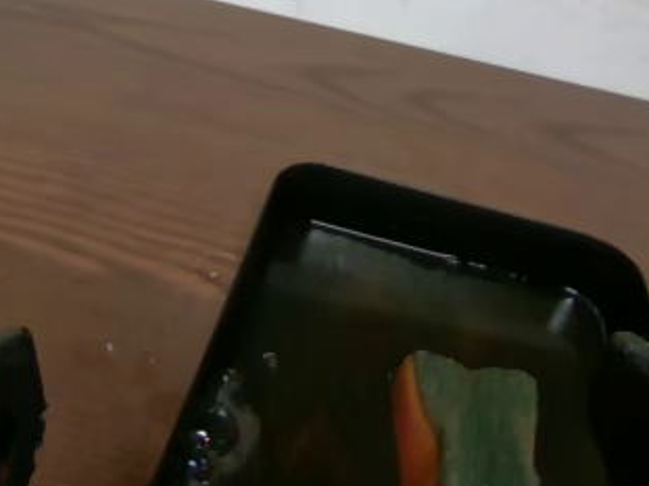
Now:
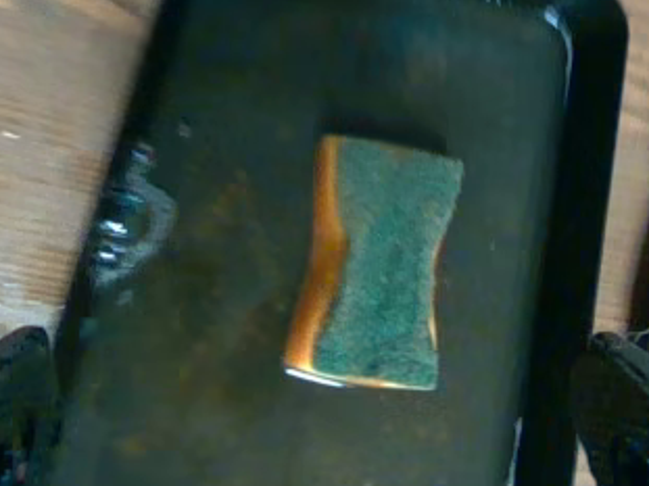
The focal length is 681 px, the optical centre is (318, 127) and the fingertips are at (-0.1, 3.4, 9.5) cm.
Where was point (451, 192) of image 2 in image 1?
[531, 400]
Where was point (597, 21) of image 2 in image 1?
[613, 272]
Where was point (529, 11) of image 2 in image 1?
[552, 287]
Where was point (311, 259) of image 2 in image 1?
[403, 482]
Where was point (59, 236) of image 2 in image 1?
[138, 465]
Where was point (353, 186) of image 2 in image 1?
[437, 393]
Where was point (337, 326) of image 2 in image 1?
out of view
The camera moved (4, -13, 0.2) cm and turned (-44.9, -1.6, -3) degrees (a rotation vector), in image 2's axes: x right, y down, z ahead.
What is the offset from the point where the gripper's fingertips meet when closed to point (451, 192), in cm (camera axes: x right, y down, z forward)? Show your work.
In image 1: (531, 400)
Lens distortion: small
With the camera's turn undone = (531, 400) rotated by (44.9, 1.6, 3) degrees = (554, -151)
Shift in y = -151 − 192 = -343 px
Pixels from centre = -151 − 127 = -278 px
Depth = (focal length × move down − pixels from centre × move ahead) ÷ shift = (681 × (-13) − (-278) × 0.2) ÷ (-343) = (-8853 − (-55.6)) ÷ (-343) = -8797.4 ÷ (-343) = 25.6 cm
Right of the camera = (x − centre x) × depth ÷ focal length = (451 − 318) × 25.6 ÷ 681 = 5.0 cm
Down from the camera = (y − centre y) × depth ÷ focal length = (192 − 127) × 25.6 ÷ 681 = 2.4 cm
From the fingertips = (right, down, depth) − fingertips = (5.0, 2.4, 25.6) − (-0.1, 3.4, 9.5) = (5.1, -1.0, 16.1) cm
Is that point where the fingertips would close? no
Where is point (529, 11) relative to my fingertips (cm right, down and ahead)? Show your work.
In image 1: (552, 287)
Lens distortion: small
With the camera's turn undone = (552, 287) rotated by (44.9, 1.6, 3) degrees = (614, -278)
Shift in y = -278 − 11 = -289 px
Pixels from centre = -278 − 127 = -405 px
Depth = (focal length × move down − pixels from centre × move ahead) ÷ shift = (681 × (-13) − (-405) × 0.2) ÷ (-289) = (-8853 − (-81)) ÷ (-289) = -8772 ÷ (-289) = 30.4 cm
Right of the camera = (x − centre x) × depth ÷ focal length = (529 − 318) × 30.4 ÷ 681 = 9.4 cm
Down from the camera = (y − centre y) × depth ÷ focal length = (11 − 127) × 30.4 ÷ 681 = -5.2 cm
From the fingertips = (right, down, depth) − fingertips = (9.4, -5.2, 30.4) − (-0.1, 3.4, 9.5) = (9.5, -8.6, 20.9) cm
Is that point where the fingertips would close? no
